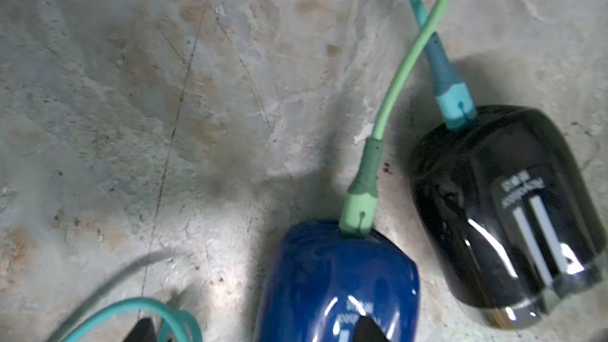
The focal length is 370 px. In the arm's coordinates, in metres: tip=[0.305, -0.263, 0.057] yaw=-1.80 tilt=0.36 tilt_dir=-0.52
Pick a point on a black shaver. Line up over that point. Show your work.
Black shaver: at (501, 207)
Spot straight below the gripper: (240, 240)
Error right in the picture ≈ 0.087 m
Error up in the picture ≈ 0.019 m
Picture right, in the arm's axes = (cos(yaw), sin(yaw)) = (cos(-1.80), sin(-1.80)) = (-0.227, -0.974)
Picture up, in the arm's axes = (-sin(yaw), cos(yaw)) = (0.974, -0.227)
Move = error right × picture right + error up × picture up = 0.087 × (-0.227, -0.974) + 0.019 × (0.974, -0.227) = (-0.001, -0.089) m
Goal = tip + move = (0.305, -0.263) + (-0.001, -0.089) = (0.304, -0.352) m
Length of the move = √((-0.001)² + (-0.089)²) = 0.089 m
Lined up before moving (within 0.02 m)? 0.089 ≥ 0.02, so no
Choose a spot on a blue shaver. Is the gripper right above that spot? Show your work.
Blue shaver: at (328, 296)
Spot straight below the gripper: (240, 240)
Error right in the picture ≈ 0.028 m
Error up in the picture ≈ -0.009 m
Picture right, in the arm's axes = (cos(yaw), sin(yaw)) = (cos(-1.80), sin(-1.80)) = (-0.227, -0.974)
Picture up, in the arm's axes = (-sin(yaw), cos(yaw)) = (0.974, -0.227)
Move = error right × picture right + error up × picture up = 0.028 × (-0.227, -0.974) + (-0.009) × (0.974, -0.227) = (-0.015, -0.025) m
Goal = tip + move = (0.305, -0.263) + (-0.015, -0.025) = (0.290, -0.288) m
Length of the move = √((-0.015)² + (-0.025)²) = 0.029 m
Lined up (within 0.02 m)? 0.029 ≥ 0.02, so no
